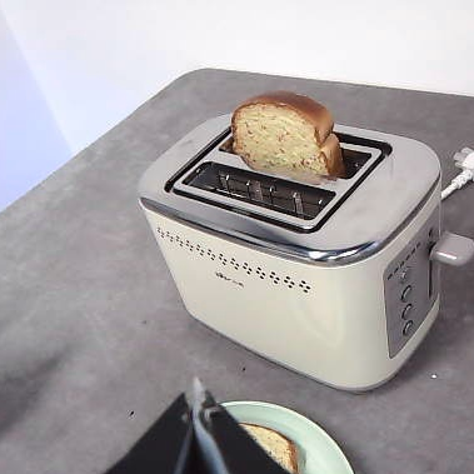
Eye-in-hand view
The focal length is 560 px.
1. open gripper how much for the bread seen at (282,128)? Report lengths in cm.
6.6 centimeters
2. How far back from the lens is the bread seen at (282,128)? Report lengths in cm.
46.7 centimeters
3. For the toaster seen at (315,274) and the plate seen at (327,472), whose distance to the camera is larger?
the plate
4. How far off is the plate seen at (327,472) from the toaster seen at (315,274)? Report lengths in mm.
176 millimeters
